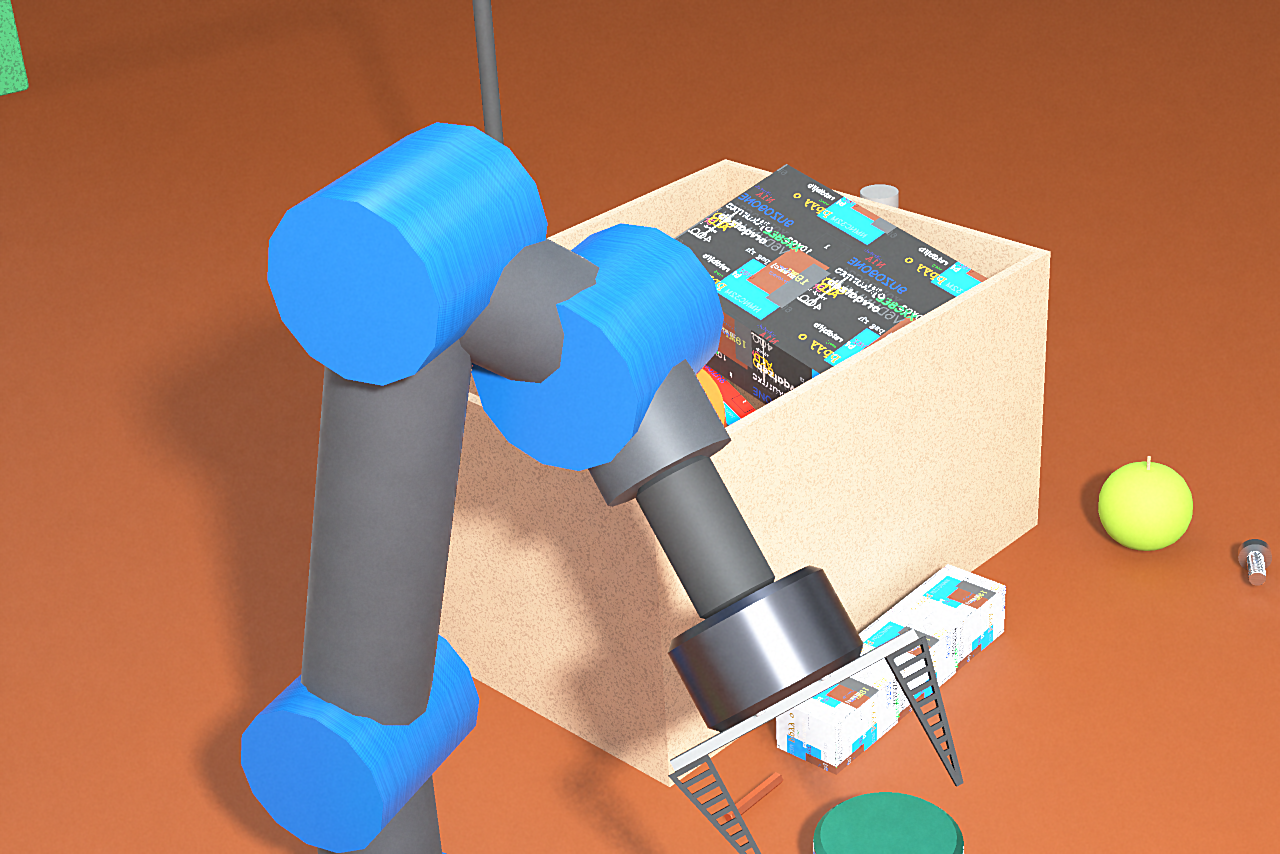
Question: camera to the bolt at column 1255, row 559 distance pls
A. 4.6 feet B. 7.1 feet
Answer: A

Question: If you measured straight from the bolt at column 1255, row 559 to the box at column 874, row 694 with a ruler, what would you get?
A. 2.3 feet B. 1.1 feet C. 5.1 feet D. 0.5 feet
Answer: B

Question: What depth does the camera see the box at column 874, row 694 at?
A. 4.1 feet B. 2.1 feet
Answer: A

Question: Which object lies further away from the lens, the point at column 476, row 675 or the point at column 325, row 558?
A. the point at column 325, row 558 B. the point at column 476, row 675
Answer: B

